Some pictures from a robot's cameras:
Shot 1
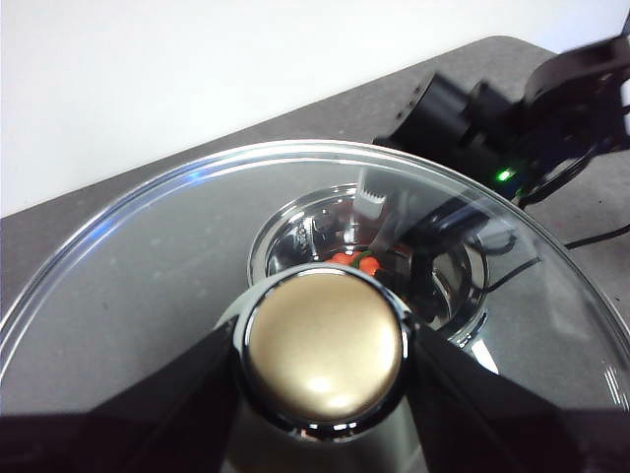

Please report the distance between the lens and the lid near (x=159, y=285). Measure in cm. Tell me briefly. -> Close to 60.2 centimeters.
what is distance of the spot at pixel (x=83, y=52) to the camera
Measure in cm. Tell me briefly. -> Maybe 66.0 centimeters.
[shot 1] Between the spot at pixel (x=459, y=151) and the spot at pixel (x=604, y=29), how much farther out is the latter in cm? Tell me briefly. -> Something like 108.0 centimeters.
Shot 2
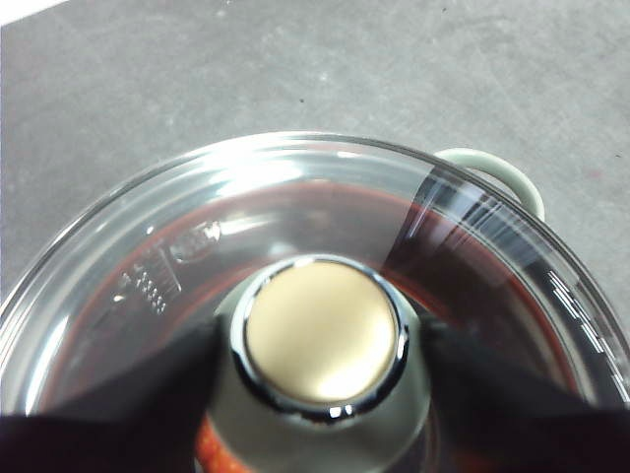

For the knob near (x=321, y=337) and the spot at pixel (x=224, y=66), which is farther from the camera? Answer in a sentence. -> The spot at pixel (x=224, y=66) is further away.
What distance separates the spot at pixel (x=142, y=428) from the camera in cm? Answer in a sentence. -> It's roughly 8.4 centimeters from the lens.
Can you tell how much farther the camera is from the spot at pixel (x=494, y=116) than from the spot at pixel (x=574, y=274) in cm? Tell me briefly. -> About 24.3 centimeters further away.
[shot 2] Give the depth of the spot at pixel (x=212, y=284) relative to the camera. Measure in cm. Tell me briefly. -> Approximately 21.7 centimeters.
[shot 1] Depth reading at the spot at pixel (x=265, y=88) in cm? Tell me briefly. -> 87.9 centimeters, roughly.
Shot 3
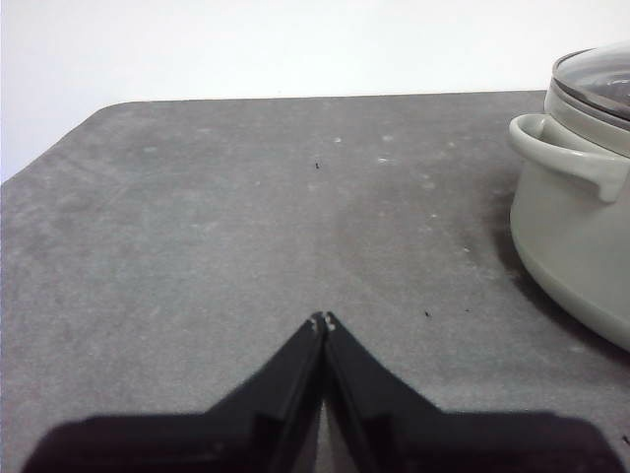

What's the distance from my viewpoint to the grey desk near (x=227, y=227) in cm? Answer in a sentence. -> I'd say 40.2 centimeters.
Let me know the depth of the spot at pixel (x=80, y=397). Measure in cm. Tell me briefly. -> About 25.4 centimeters.
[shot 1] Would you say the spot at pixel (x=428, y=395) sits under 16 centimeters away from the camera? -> Yes.
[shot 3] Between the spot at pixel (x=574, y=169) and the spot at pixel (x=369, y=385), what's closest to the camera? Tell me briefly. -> The spot at pixel (x=369, y=385), I think.
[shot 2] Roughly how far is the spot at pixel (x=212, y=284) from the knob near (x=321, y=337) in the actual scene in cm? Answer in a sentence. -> It's about 11.4 centimeters.
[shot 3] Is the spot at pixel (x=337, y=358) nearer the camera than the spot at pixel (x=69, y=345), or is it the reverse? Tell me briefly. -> Should be the spot at pixel (x=337, y=358).
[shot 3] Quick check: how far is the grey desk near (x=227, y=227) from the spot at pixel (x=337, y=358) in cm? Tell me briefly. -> Roughly 31.6 centimeters.
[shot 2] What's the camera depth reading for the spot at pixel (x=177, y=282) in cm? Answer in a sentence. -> It's about 21.1 centimeters away.
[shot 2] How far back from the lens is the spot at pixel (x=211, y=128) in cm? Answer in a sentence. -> I'd say 41.4 centimeters.
